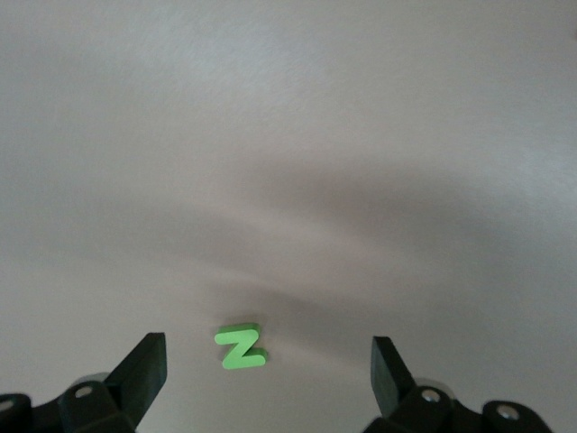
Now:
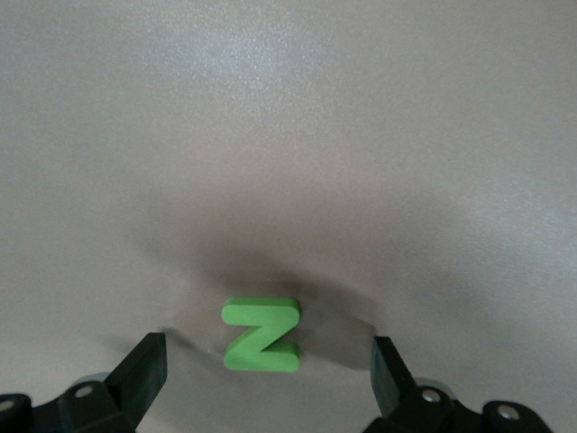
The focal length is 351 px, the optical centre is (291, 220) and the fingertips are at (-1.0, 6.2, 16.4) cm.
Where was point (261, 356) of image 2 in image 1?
[243, 359]
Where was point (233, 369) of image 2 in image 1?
[230, 368]
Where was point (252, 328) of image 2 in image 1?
[234, 344]
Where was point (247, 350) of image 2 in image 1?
[235, 357]
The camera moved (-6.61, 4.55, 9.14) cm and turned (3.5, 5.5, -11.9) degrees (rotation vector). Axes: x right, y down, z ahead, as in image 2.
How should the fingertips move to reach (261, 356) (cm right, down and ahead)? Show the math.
In image 1: (243, 359)
Lens distortion: small
Without the rotation = (243, 359) rotated by (-3.5, -5.5, 11.9) degrees = (175, 370)
Disparity in x = 175 - 261 = -86 px
Pixels from centre = 175 - 291 = -116 px
Depth = (focal length · move right - pixels from centre · move ahead) / disparity = (351 · (-6.61) - (-116) · 9.14) / (-86) = (-2320.11 - (-1060.24)) / (-86) = -1259.87 / (-86) = 14.6 cm
Right of the camera = (x - centre x) · depth / focal length = (261 - 291) · 14.6 / 351 = -1.2 cm
Down from the camera = (y - centre y) · depth / focal length = (356 - 220) · 14.6 / 351 = 5.7 cm
Offset = (right, down, depth) - fingertips = (-1.2, 5.7, 14.6) - (-1.0, 6.2, 16.4) = (-0.2, -0.5, -1.8) cm
Between the fingers? yes
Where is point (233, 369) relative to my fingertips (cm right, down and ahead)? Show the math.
In image 1: (230, 368)
Lens distortion: small
Without the rotation = (230, 368) rotated by (-3.5, -5.5, 11.9) degrees = (159, 378)
Disparity in x = 159 - 233 = -74 px
Pixels from centre = 159 - 291 = -132 px
Depth = (focal length · move right - pixels from centre · move ahead) / disparity = (351 · (-6.61) - (-132) · 9.14) / (-74) = (-2320.11 - (-1206.48)) / (-74) = -1113.63 / (-74) = 15.0 cm
Right of the camera = (x - centre x) · depth / focal length = (233 - 291) · 15.0 / 351 = -2.5 cm
Down from the camera = (y - centre y) · depth / focal length = (369 - 220) · 15.0 / 351 = 6.4 cm
Offset = (right, down, depth) - fingertips = (-2.5, 6.4, 15.0) - (-1.0, 6.2, 16.4) = (-1.5, 0.2, -1.4) cm
Between the fingers? yes
